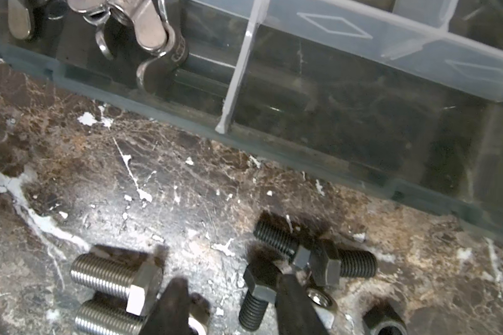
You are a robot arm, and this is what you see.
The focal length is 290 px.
Poking the silver screw near (109, 276) so it drifts away from the black nut near (383, 327): right or left side, as the camera sees it?

Right.

If you trim the photo inward from its right edge, which gets cut off first, the black nut near (383, 327) or the silver screw near (109, 276)?

The black nut.

